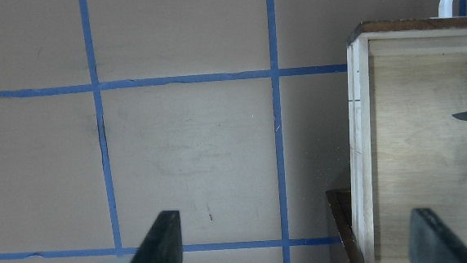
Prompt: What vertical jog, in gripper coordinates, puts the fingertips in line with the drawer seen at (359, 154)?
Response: down: 3.4 centimetres

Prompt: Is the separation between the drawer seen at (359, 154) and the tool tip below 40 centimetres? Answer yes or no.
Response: yes

